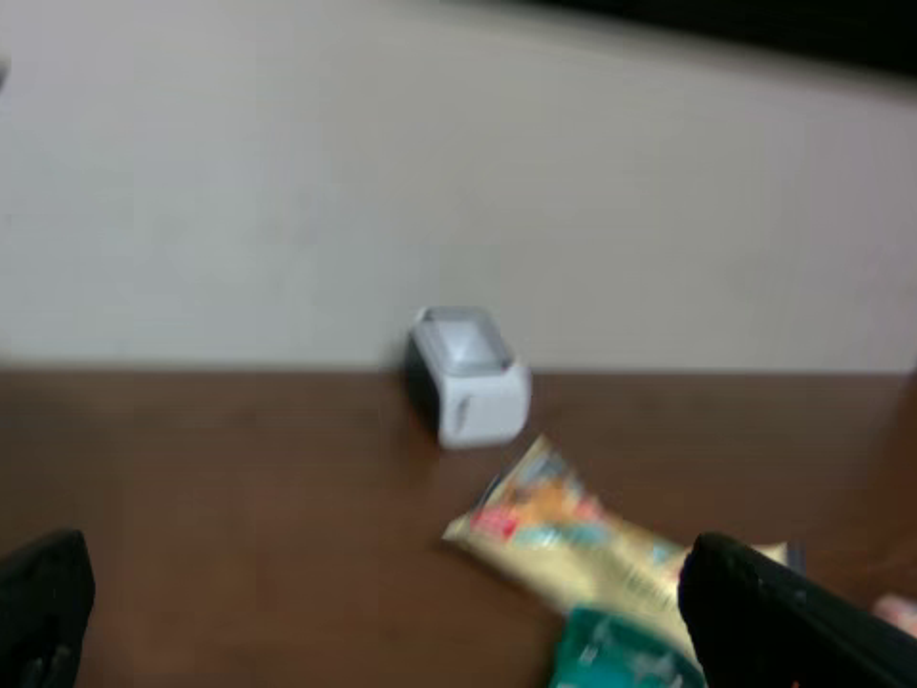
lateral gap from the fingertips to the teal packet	5 in right
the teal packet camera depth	13 in
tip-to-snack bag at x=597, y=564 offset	5 in right, 8 in down, 8 in forward
